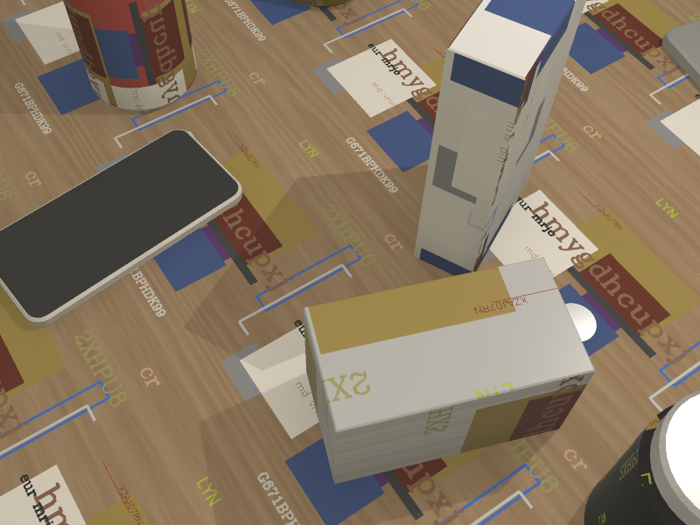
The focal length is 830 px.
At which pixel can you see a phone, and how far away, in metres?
[112,225], 0.507 metres

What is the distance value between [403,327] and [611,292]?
16.6 centimetres

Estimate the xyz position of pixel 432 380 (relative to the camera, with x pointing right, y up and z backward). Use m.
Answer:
(0.038, -0.054, -0.383)

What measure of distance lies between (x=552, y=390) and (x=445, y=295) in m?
0.07

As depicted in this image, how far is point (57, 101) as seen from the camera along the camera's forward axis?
0.57 metres

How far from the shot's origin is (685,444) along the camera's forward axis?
32.9 centimetres

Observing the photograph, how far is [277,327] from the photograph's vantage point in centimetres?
48.0

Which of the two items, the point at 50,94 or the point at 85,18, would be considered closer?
the point at 85,18

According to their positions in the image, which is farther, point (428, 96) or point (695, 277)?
point (428, 96)

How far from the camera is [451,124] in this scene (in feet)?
1.32

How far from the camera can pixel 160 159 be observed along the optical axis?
0.54 meters

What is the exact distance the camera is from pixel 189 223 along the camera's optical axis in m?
0.51

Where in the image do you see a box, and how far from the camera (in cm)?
(490,123), 38.8 cm

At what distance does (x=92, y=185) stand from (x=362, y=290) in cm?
18.4

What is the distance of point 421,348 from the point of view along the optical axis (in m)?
0.39

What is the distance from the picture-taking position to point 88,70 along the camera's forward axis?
55.0 cm

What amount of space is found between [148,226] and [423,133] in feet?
0.64

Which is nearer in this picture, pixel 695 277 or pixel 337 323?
pixel 337 323

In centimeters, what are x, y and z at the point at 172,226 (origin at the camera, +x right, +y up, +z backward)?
(-10.8, 2.2, -50.7)
